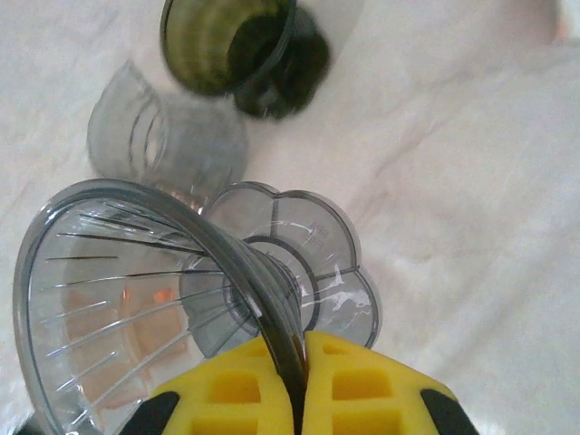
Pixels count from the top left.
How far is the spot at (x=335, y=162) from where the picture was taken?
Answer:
283 mm
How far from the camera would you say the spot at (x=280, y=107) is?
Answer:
292 mm
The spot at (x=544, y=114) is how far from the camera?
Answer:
225 mm
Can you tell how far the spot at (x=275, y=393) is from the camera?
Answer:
63 mm
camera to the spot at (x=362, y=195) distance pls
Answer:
274 mm
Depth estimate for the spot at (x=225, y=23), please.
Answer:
267 mm
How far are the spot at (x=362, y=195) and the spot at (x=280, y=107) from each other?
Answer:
99 mm
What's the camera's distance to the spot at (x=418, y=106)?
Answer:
257 mm
